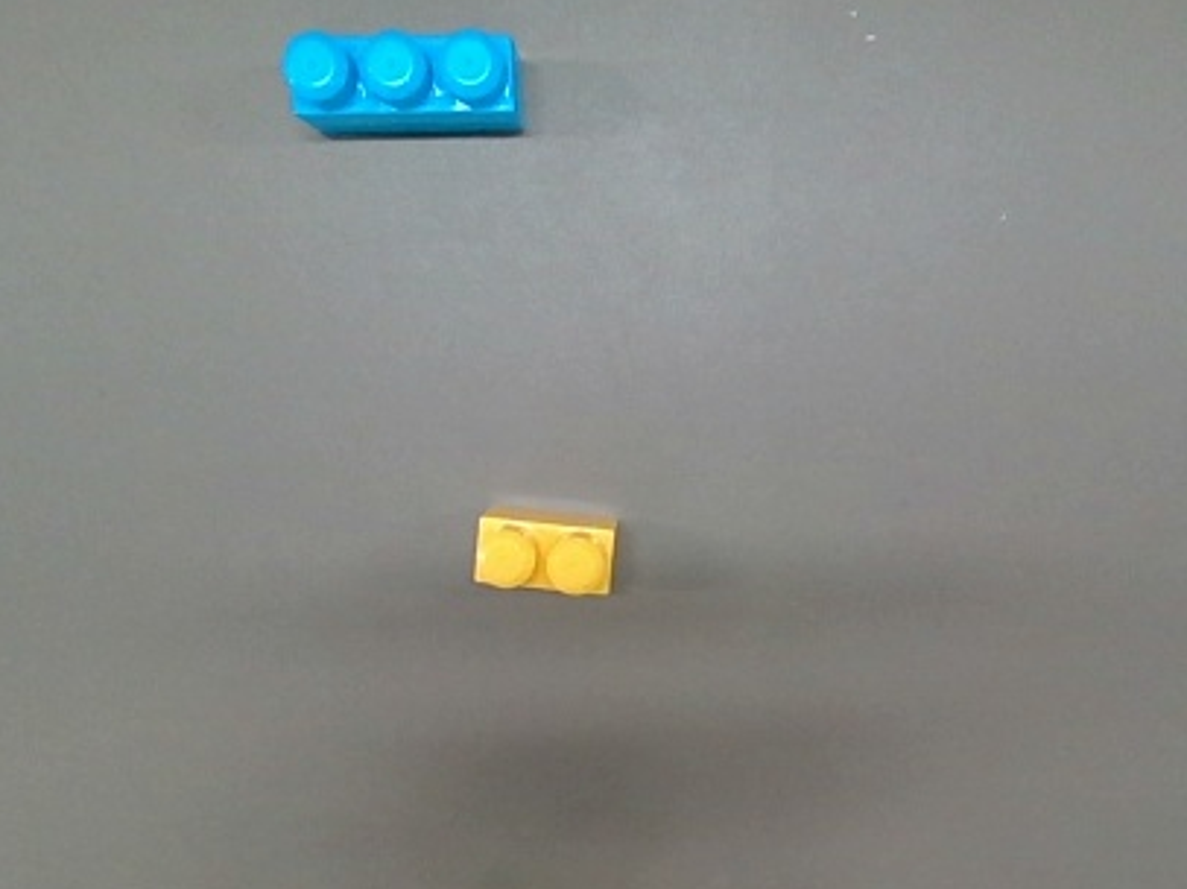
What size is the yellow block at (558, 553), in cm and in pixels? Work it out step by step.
Real span ≈ 6.1 cm
Endpoints: (479, 547), (613, 558)
Span in the image = sqrt((613 - 479)^2 + (558 - 547)^2) = 134 px
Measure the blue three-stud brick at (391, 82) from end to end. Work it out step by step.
Real span ≈ 9.4 cm
Endpoints: (291, 84), (519, 80)
Span in the image = sqrt((519 - 291)^2 + (84 - 80)^2) = 228 px
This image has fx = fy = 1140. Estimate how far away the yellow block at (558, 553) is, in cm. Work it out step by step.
Distance = focal length * real span / span in the image = 1140 * 6.1 / 134 = 51.9 cm
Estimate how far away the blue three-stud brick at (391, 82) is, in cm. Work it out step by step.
Distance = focal length * real span / span in the image = 1140 * 9.4 / 228 = 47.0 cm
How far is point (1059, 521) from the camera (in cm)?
56.3
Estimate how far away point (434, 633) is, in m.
0.565
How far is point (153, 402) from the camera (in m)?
0.538
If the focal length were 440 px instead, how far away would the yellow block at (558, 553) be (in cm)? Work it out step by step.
Distance = focal length * real span / span in the image = 440 * 6.1 / 134 = 20.0 cm
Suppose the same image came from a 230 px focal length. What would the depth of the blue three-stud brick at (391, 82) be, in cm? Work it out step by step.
Distance = focal length * real span / span in the image = 230 * 9.4 / 228 = 9.5 cm
